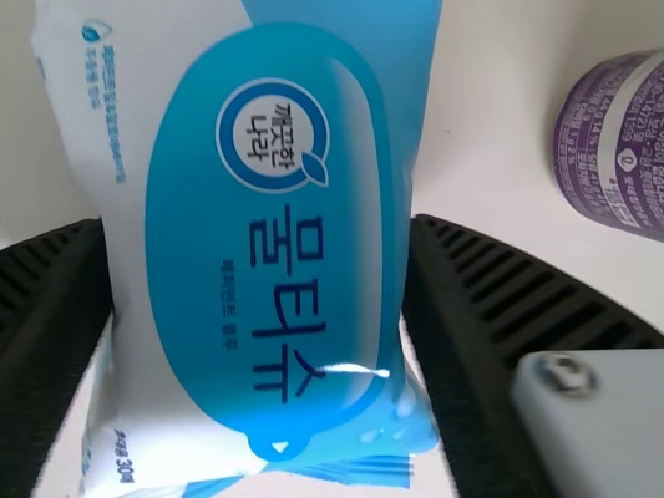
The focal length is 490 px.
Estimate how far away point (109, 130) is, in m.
0.079
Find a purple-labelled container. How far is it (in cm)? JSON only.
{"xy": [621, 136], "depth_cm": 13.2}
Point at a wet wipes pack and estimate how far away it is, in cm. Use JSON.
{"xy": [236, 62], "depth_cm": 7.7}
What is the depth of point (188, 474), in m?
0.091
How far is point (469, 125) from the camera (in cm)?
15.4
